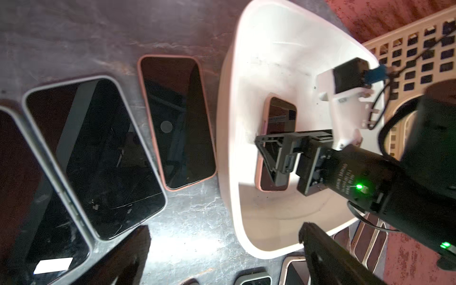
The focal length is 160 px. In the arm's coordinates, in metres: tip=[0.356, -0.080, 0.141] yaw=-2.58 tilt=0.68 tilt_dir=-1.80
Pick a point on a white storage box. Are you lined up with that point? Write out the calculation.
White storage box: at (287, 45)
Going straight down, the gripper lands at: (179, 184)
Offset right in the picture ≈ 0.162 m
Offset up in the picture ≈ 0.188 m
Picture right, in the arm's axes = (cos(yaw), sin(yaw)) = (cos(-2.58), sin(-2.58)) = (-0.846, -0.533)
Picture up, in the arm's axes = (-sin(yaw), cos(yaw)) = (0.533, -0.846)
Move = offset right * picture right + offset up * picture up = 0.162 * (-0.846, -0.533) + 0.188 * (0.533, -0.846) = (-0.037, -0.245) m
Goal = tip + move = (0.356, -0.080) + (-0.037, -0.245) = (0.319, -0.325) m
Length of the move = sqrt((-0.037)^2 + (-0.245)^2) = 0.248 m
Lined up (within 0.02 m)? 0.248 >= 0.02, so no
